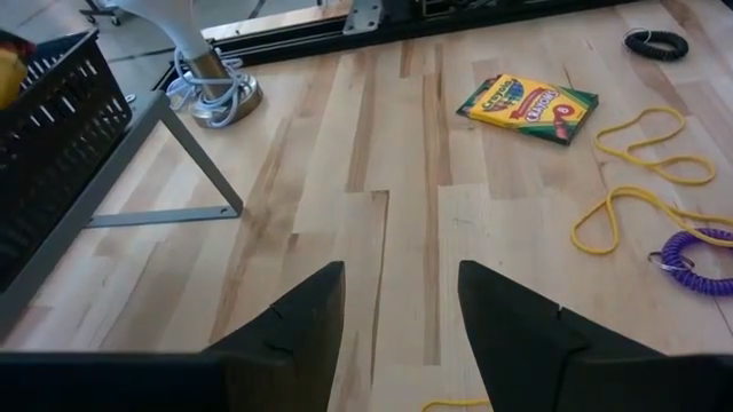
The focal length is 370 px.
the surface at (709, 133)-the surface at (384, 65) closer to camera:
the surface at (709, 133)
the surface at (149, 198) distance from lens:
42.2 centimetres
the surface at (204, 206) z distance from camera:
39.0 centimetres
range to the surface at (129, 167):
47.4 centimetres
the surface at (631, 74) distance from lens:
37.2 centimetres
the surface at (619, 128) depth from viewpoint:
33.0 centimetres
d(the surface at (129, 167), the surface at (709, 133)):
61.4 centimetres
